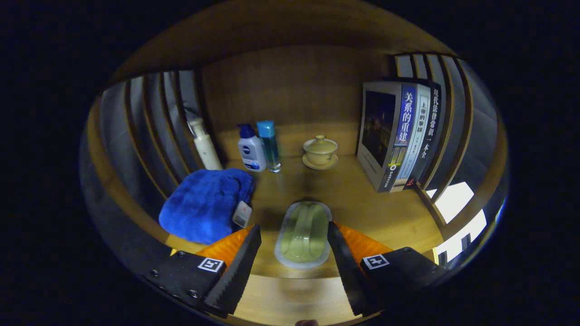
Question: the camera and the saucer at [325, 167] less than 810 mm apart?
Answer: yes

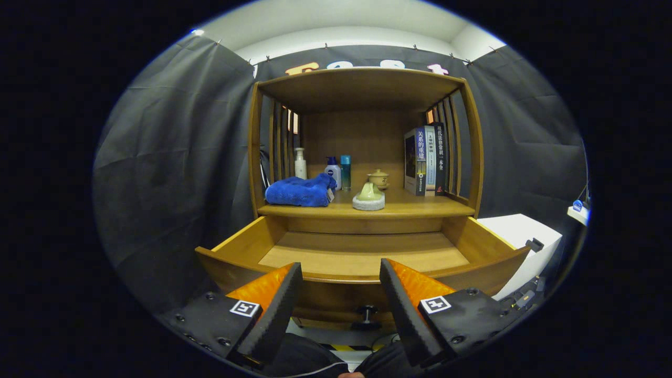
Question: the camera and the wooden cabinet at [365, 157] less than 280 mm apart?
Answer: no

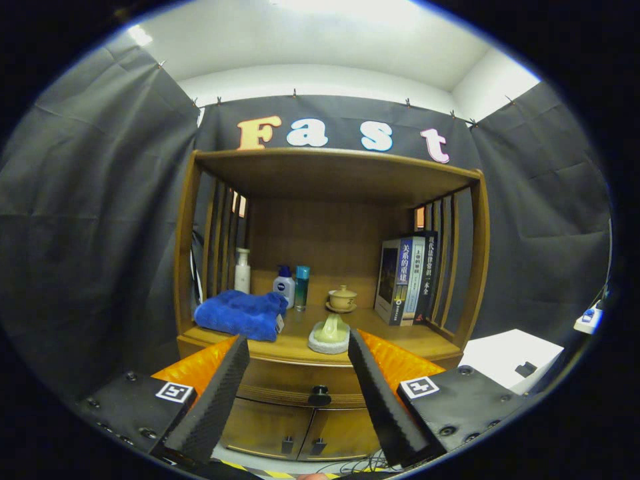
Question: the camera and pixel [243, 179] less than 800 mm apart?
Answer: yes

